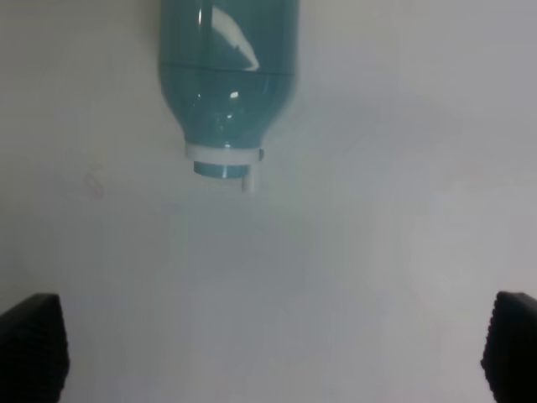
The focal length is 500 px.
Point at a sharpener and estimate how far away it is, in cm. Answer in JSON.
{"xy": [228, 75], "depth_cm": 20.7}
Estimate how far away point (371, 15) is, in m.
0.286
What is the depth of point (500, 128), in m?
0.296
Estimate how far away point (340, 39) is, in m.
0.290
